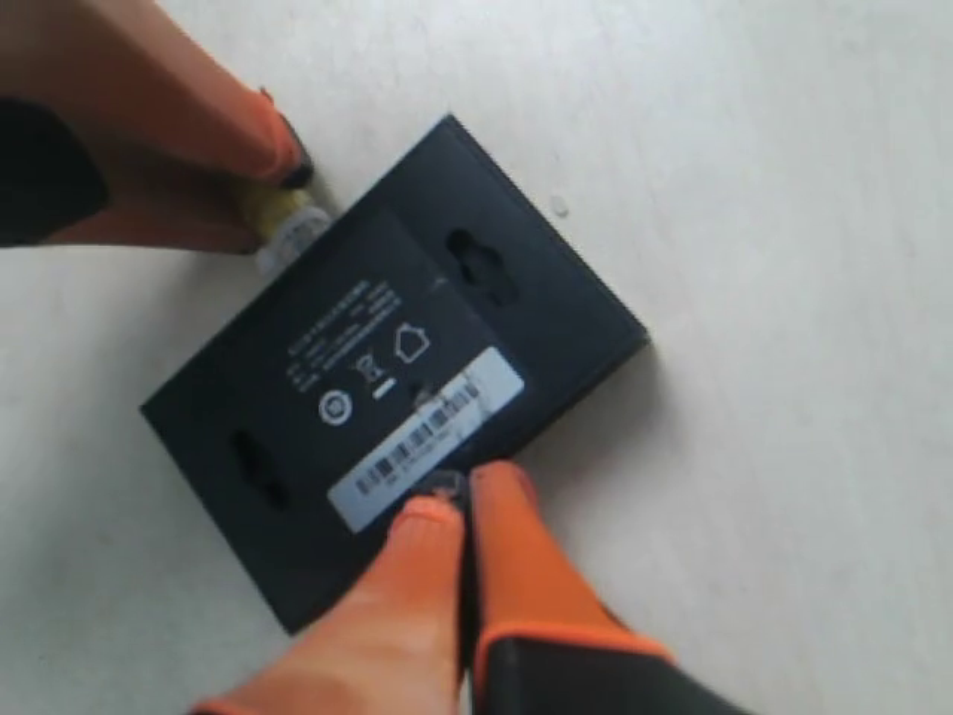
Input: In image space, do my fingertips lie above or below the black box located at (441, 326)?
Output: In the shot, the fingertips are below the black box located at (441, 326).
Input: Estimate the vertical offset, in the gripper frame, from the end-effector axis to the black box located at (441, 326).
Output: The TCP, moving up or down in the gripper's own frame to center on the black box located at (441, 326), needs to go 0.03 m up.
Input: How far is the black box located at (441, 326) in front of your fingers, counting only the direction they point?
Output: The black box located at (441, 326) is 0.01 m ahead.
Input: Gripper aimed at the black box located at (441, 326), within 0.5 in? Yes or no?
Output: no
